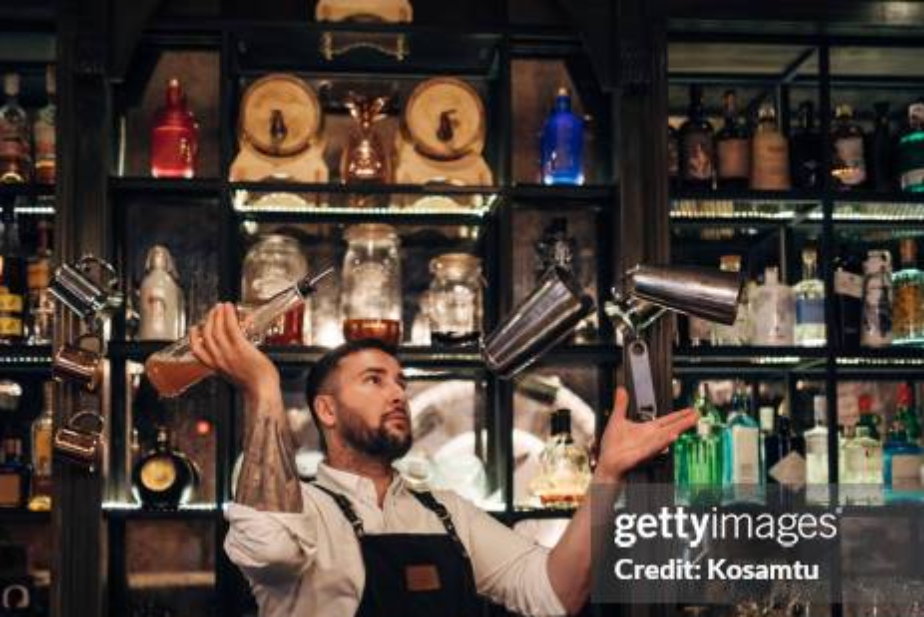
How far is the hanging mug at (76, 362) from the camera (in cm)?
289.5
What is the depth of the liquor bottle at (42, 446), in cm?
331.2
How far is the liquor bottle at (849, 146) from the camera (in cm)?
343.6
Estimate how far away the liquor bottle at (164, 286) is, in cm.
318.6
